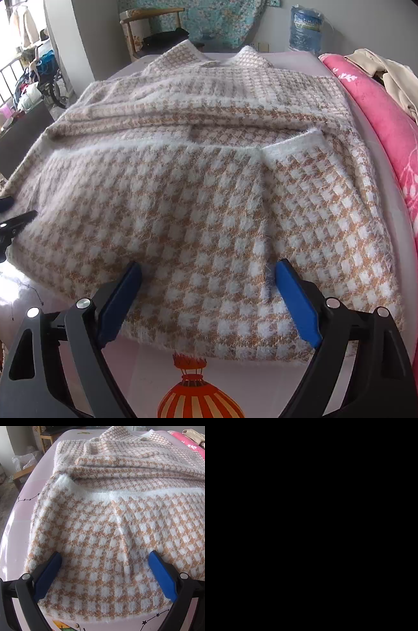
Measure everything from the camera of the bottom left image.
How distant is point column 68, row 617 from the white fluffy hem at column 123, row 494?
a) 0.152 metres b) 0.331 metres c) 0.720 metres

a

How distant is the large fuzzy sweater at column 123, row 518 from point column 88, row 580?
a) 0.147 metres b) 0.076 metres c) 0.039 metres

b

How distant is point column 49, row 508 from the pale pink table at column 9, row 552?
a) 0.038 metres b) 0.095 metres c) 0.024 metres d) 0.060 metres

b

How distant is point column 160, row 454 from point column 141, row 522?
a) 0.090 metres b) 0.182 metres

b

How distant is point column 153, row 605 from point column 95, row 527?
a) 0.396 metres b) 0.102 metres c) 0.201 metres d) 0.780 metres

b

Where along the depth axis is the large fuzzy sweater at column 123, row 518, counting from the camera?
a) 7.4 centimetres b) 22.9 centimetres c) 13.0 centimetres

c

